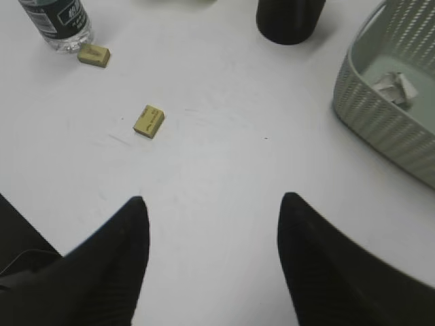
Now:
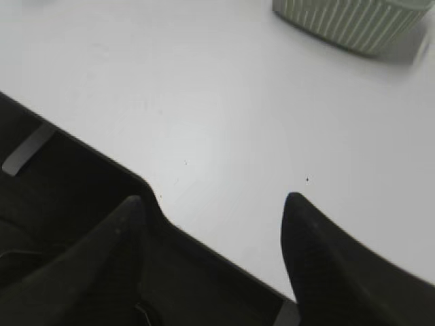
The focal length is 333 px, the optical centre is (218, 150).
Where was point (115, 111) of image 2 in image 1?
hidden
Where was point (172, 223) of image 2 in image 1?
out of view
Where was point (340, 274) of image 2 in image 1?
on the gripper
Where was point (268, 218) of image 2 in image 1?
out of view
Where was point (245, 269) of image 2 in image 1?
out of view
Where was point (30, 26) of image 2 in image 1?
[41, 102]
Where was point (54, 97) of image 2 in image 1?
[56, 208]
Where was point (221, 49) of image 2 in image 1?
[260, 159]
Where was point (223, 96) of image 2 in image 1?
[254, 231]
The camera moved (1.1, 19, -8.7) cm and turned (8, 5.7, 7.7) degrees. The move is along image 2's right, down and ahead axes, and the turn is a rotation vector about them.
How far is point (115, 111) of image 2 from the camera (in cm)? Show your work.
In image 1: hidden, so can't triangulate
Depth by eye ≈ 39.1 cm
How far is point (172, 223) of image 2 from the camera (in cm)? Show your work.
In image 1: out of view, so can't triangulate
Depth by eye ≈ 33.3 cm
